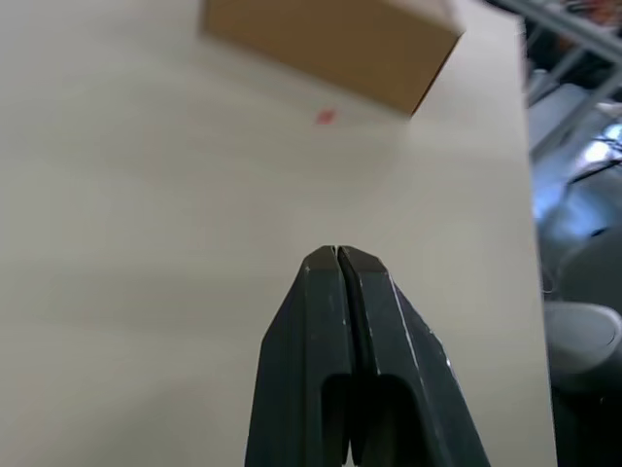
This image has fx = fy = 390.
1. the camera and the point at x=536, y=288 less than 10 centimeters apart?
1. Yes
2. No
2
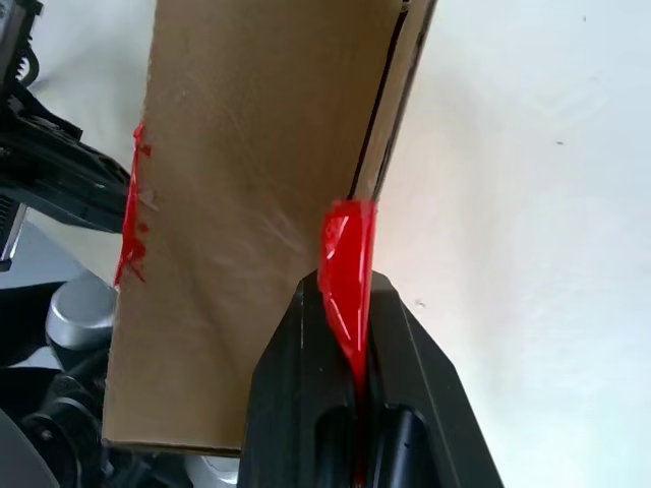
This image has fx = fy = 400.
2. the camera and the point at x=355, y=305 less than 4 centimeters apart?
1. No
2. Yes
1
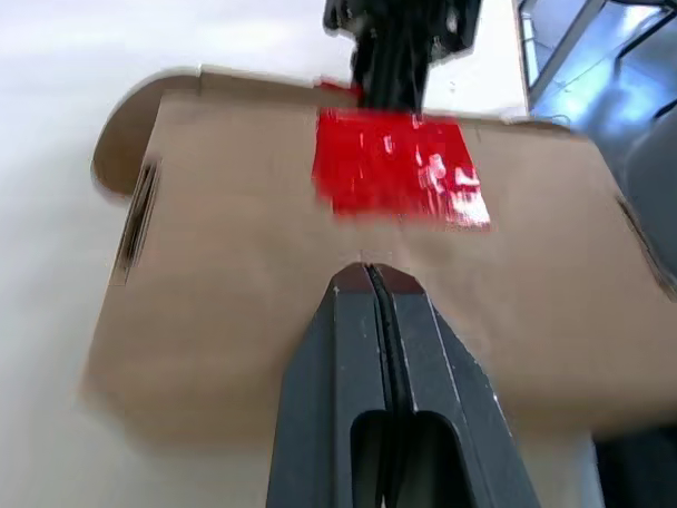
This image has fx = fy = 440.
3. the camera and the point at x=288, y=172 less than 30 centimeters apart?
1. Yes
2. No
1
